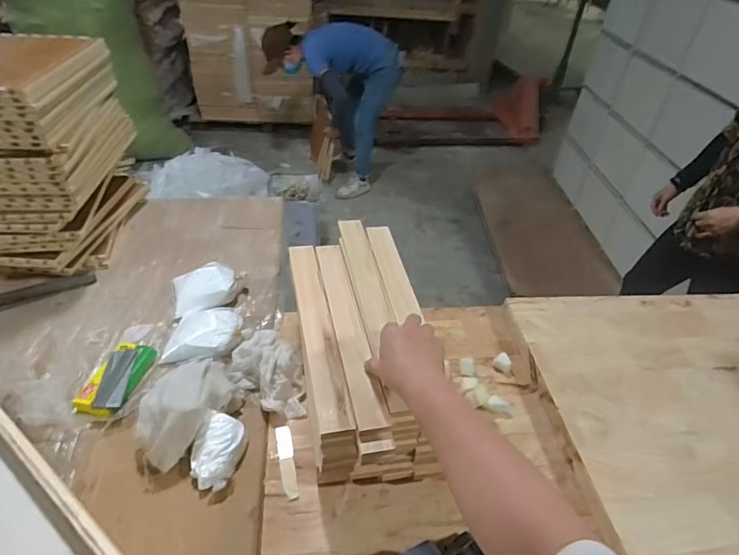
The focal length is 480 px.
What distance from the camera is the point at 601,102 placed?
2.230 m

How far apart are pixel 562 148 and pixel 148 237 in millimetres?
2270

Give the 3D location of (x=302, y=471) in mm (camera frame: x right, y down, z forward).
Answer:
(-91, 264, 645)

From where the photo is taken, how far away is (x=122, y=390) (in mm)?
706

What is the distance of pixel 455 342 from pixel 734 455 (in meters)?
0.429

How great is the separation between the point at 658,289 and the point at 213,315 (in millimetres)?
1470

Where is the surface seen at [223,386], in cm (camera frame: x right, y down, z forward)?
(-21.1, 15.8, 68.9)

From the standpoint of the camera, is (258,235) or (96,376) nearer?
(96,376)

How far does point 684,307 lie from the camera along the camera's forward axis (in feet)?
2.939

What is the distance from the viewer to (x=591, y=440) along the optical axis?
2.173 ft

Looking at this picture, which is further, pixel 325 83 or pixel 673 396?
pixel 325 83

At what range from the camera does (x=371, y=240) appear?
80.8cm

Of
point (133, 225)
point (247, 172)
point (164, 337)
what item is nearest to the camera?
point (164, 337)

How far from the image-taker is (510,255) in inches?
83.69

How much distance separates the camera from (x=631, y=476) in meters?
0.624

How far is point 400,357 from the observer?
526 millimetres

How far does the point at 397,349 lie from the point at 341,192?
239.2 cm

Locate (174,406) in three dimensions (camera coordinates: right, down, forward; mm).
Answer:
(-256, 170, 628)

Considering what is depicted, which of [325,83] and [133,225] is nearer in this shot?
[133,225]

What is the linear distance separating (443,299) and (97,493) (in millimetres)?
1649

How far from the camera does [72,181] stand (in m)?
0.806

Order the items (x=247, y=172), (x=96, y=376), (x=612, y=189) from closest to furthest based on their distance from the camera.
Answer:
(x=96, y=376)
(x=612, y=189)
(x=247, y=172)

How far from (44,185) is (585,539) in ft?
2.963
